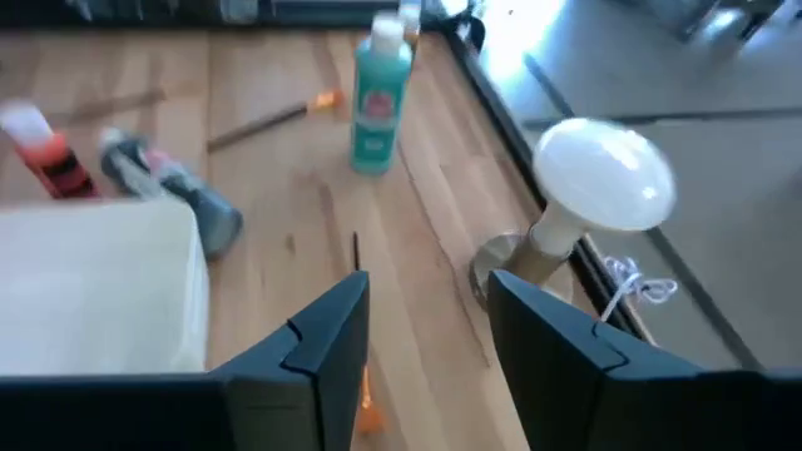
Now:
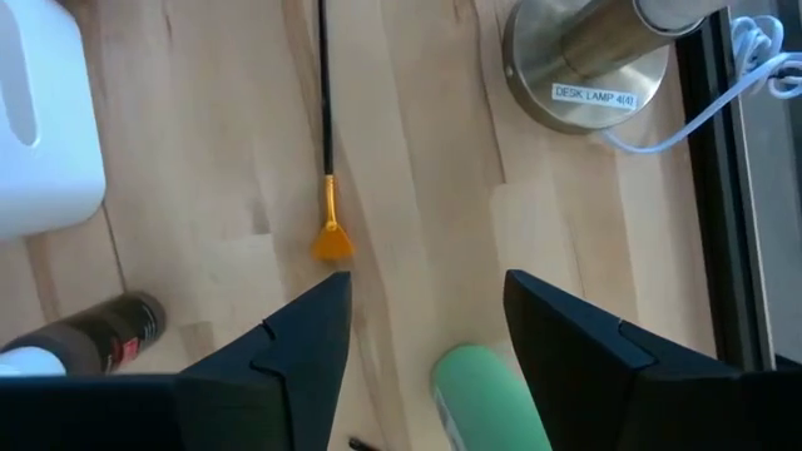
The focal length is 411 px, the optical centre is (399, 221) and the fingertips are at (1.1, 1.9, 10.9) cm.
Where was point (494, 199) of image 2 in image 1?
[483, 379]
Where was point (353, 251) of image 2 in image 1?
[382, 422]
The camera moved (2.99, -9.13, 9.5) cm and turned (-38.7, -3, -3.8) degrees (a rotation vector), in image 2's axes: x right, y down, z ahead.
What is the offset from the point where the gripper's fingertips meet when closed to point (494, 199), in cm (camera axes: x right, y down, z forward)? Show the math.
In image 1: (483, 379)
Lens distortion: small
Corrected for the turn = (483, 379) rotated by (38.7, 3, 3.8) degrees = (503, 96)
Parallax in y = 96 - 199 = -103 px
Pixels from centre = 96 - 221 = -125 px
Depth = (focal length × move down - pixels from centre × move ahead) / parallax = (411 × (-9.13) - (-125) × 9.5) / (-103) = (-3752.43 - (-1187.5)) / (-103) = -2564.93 / (-103) = 24.9 cm
Right of the camera = (x - centre x) × depth / focal length = (494 - 399) × 24.9 / 411 = 5.8 cm
Down from the camera = (y - centre y) × depth / focal length = (199 - 221) × 24.9 / 411 = -1.3 cm
Offset = (right, down, depth) - fingertips = (5.8, -1.3, 24.9) - (1.1, 1.9, 10.9) = (4.7, -3.2, 14.0) cm
Between the fingers? no
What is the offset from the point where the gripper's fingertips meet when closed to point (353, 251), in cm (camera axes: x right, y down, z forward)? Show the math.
In image 1: (382, 422)
Lens distortion: small
Corrected for the turn = (382, 422) rotated by (38.7, 3, 3.8) degrees = (402, 128)
Parallax in y = 128 - 251 = -123 px
Pixels from centre = 128 - 221 = -93 px
Depth = (focal length × move down - pixels from centre × move ahead) / parallax = (411 × (-9.13) - (-93) × 9.5) / (-123) = (-3752.43 - (-883.5)) / (-123) = -2868.93 / (-123) = 23.3 cm
Right of the camera = (x - centre x) × depth / focal length = (353 - 399) × 23.3 / 411 = -2.6 cm
Down from the camera = (y - centre y) × depth / focal length = (251 - 221) × 23.3 / 411 = 1.7 cm
Offset = (right, down, depth) - fingertips = (-2.6, 1.7, 23.3) - (1.1, 1.9, 10.9) = (-3.7, -0.2, 12.4) cm
Between the fingers? no
